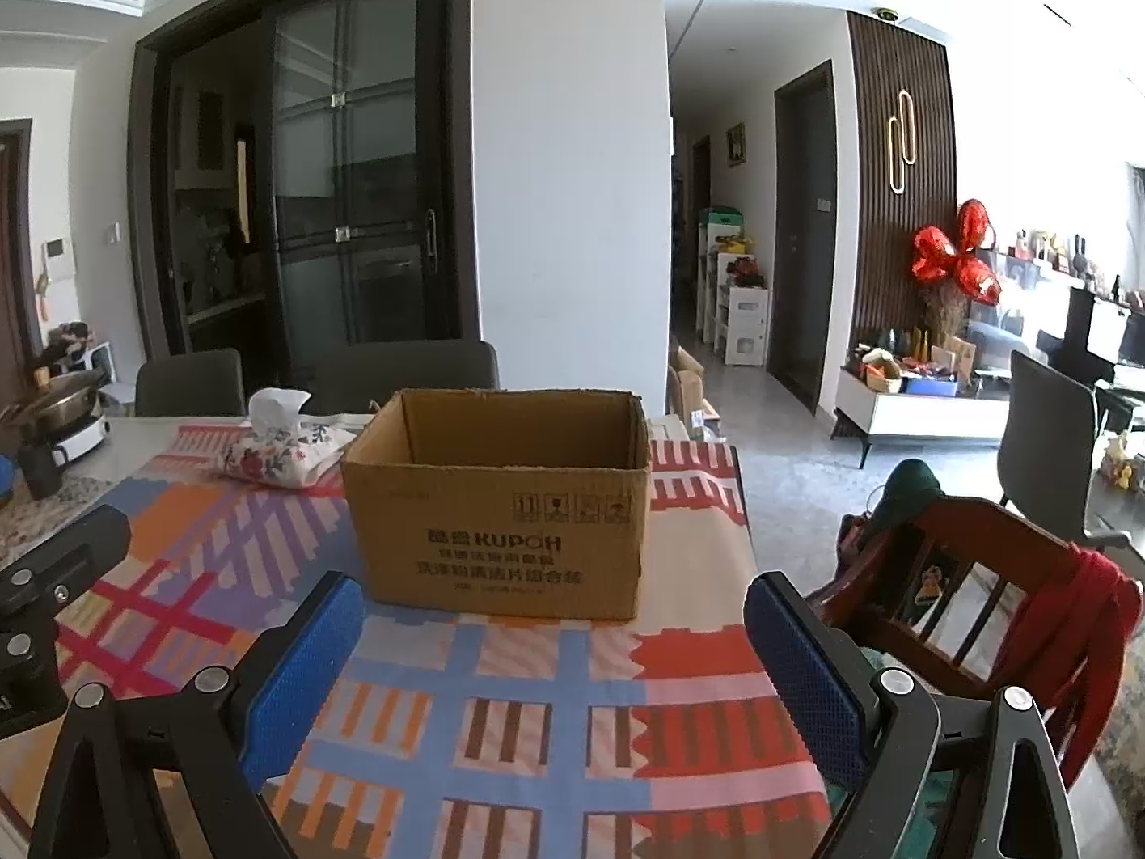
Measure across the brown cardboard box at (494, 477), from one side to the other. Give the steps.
Real size ≈ 20.2 cm
Opposite edges: (492, 613), (496, 391)
Size in pixels = √((496 − 492)² + (613 − 391)²) = 222 px
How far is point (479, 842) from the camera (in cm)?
21.5
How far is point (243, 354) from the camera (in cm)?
233.0
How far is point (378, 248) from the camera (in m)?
1.55
